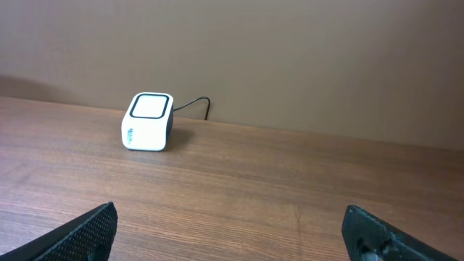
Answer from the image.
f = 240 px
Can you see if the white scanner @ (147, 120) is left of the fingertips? Yes.
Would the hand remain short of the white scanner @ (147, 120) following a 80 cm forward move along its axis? No.
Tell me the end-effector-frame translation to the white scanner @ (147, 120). 16.6 cm to the left; 10.6 cm down; 35.9 cm forward.
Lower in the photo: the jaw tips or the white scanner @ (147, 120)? The jaw tips.
